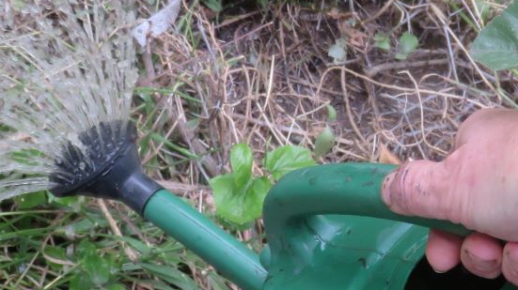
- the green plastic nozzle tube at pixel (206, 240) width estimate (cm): 2.3
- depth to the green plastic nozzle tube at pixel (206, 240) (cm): 104.7
